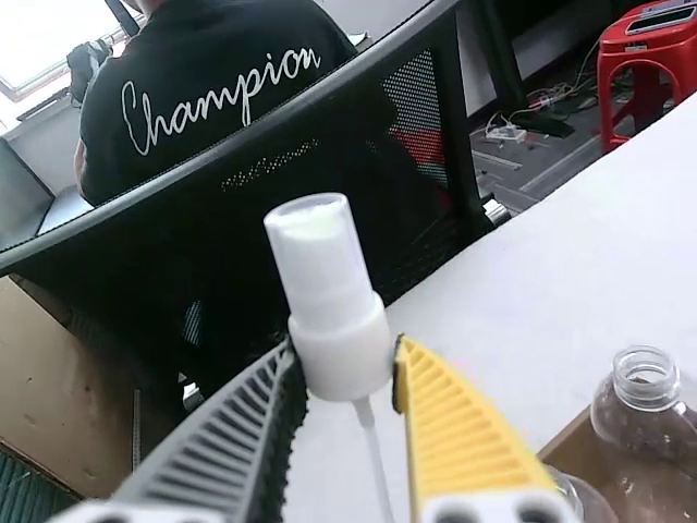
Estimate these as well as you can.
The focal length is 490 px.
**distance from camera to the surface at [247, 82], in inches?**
24.0

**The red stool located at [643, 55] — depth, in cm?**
126.6

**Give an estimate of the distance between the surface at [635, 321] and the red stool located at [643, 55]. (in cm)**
125.7

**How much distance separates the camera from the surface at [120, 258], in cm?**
42.2

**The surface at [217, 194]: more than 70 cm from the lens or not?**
No.

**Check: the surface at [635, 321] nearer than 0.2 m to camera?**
No.

